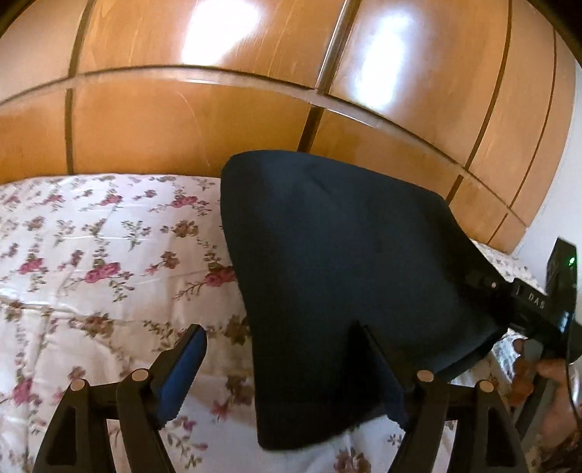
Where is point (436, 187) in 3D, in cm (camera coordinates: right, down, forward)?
(32.6, -11.7, 45.4)

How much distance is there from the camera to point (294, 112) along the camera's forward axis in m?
0.317

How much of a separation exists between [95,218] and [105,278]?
0.303ft

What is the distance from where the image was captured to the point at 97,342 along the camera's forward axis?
100mm

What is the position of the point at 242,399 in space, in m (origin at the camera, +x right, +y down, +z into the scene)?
(-0.027, 0.090, 0.108)

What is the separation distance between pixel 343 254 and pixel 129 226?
7.64 inches

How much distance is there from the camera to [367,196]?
204 mm

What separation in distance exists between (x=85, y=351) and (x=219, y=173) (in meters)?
0.308

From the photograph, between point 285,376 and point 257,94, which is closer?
point 285,376

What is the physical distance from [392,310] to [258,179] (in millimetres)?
133

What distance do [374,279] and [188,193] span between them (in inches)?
8.86

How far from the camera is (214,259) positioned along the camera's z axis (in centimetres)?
18.9

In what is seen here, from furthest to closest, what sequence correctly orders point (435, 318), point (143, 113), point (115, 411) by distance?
point (143, 113) > point (435, 318) > point (115, 411)

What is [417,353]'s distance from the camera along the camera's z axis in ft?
0.379

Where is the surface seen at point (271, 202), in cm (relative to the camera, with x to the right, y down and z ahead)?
(-1.3, -2.3, 16.0)

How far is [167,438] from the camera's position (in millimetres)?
75

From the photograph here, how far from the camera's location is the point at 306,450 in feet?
0.296

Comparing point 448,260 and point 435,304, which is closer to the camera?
point 435,304

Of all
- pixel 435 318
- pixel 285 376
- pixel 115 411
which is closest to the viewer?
pixel 115 411

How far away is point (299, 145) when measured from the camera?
1.154 ft

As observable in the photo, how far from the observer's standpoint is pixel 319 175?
20.5 centimetres

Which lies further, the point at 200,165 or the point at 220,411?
the point at 200,165

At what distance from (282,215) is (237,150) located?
0.749 ft
